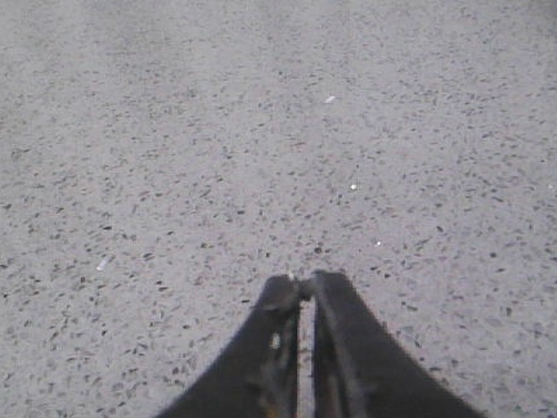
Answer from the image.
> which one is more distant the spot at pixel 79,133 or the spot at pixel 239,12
spot at pixel 239,12
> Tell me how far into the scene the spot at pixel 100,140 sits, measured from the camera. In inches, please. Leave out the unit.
10.7
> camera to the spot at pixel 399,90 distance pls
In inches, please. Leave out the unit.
10.6
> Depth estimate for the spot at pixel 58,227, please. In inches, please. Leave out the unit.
9.0
